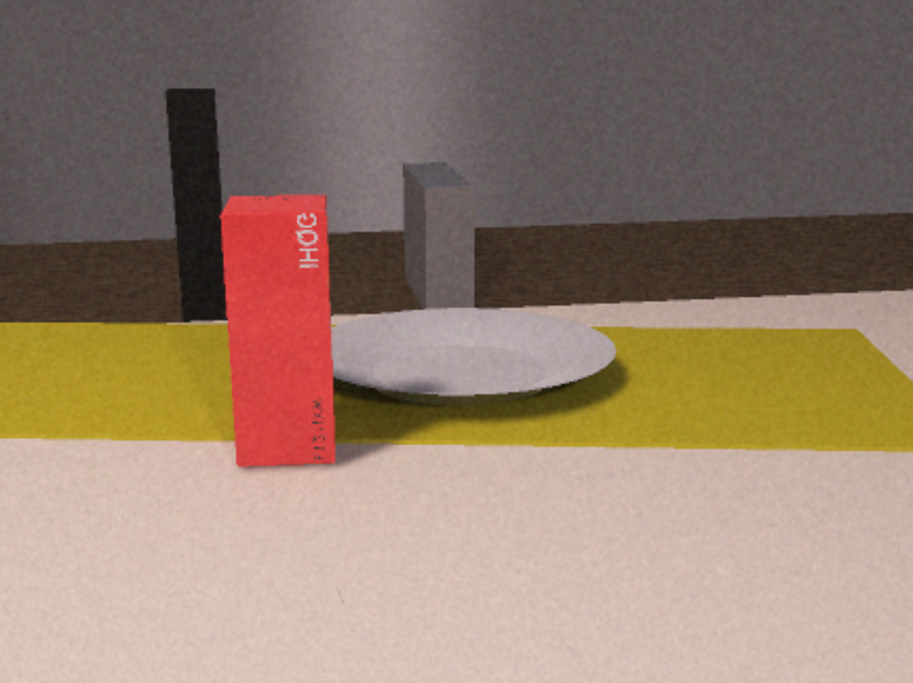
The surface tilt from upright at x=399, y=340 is 68 deg.
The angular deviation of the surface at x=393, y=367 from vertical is 89 deg.
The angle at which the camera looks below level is 16 deg.
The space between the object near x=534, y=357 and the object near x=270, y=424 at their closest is 1.9 cm.
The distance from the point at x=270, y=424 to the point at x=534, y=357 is 21.0 cm.
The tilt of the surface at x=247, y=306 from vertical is 0 deg.
